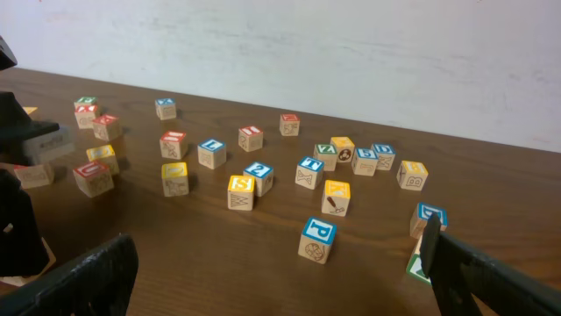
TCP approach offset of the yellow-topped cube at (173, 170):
24.2 cm
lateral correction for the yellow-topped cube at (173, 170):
Left
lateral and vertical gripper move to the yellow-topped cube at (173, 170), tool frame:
13.1 cm left, 9.1 cm down
